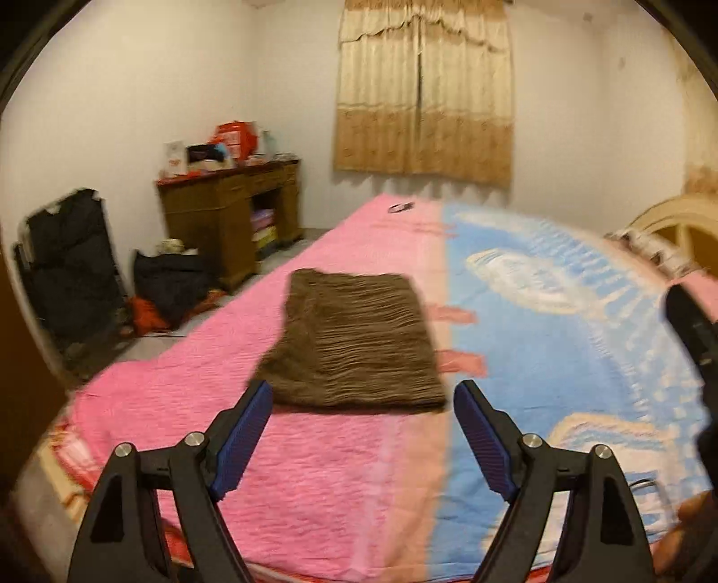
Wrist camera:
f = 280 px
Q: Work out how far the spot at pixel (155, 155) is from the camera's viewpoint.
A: Close to 119.9 centimeters.
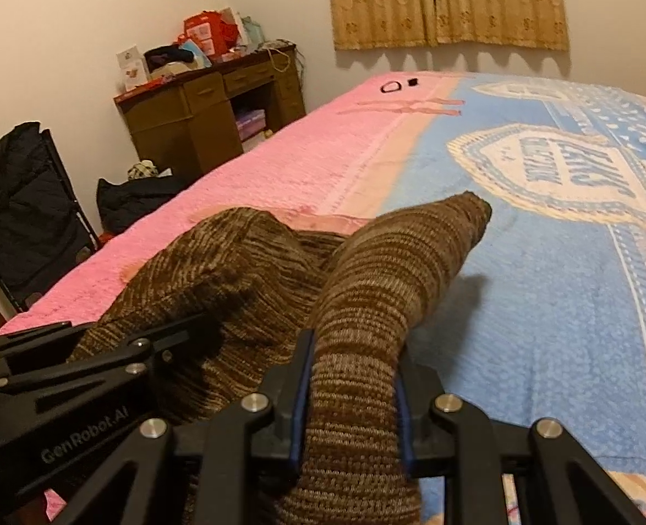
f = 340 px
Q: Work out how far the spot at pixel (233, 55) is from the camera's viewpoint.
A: Close to 169.9 centimeters.
